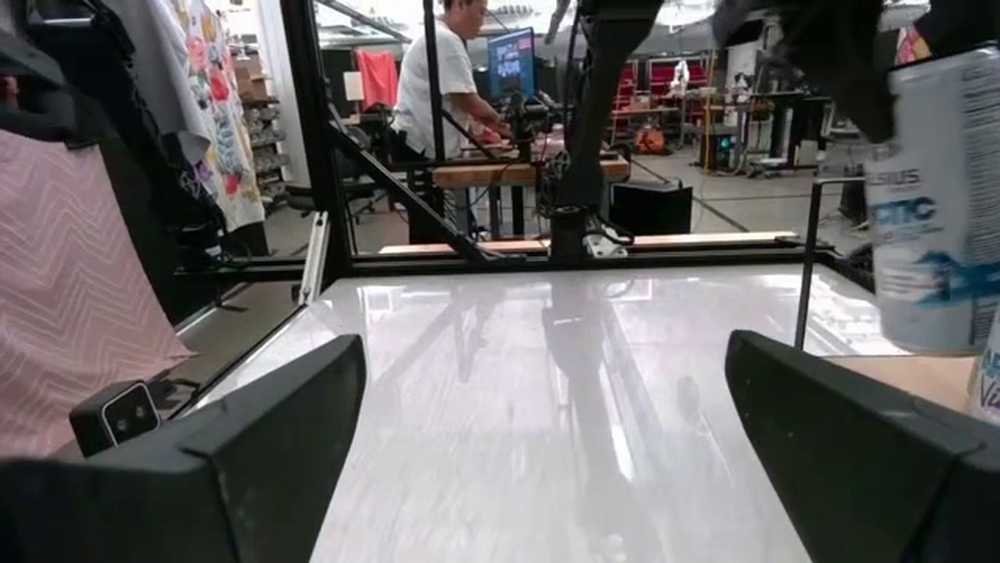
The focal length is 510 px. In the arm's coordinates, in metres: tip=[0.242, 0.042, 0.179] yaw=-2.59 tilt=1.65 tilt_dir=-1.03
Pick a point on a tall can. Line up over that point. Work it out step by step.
Tall can: pixel (932, 171)
Where the gripper would land: below the image
Gap right in the image ≈ 0.211 m
Gap up in the image ≈ 0.162 m
Image right, in the arm's axes = (cos(yaw), sin(yaw)) = (cos(-2.59), sin(-2.59)) = (-0.852, -0.524)
Image up, in the arm's axes = (-sin(yaw), cos(yaw)) = (0.524, -0.852)
Move = gap right * image right + gap up * image up = 0.211 * (-0.852, -0.524) + 0.162 * (0.524, -0.852) = (-0.095, -0.249) m
New position = tip + move = (0.242, 0.042) + (-0.095, -0.249) = (0.147, -0.207) m
Distance to move = sqrt((-0.095)^2 + (-0.249)^2) = 0.267 m
Lined up before the move (within 0.02 m)? 0.267 >= 0.02, so no
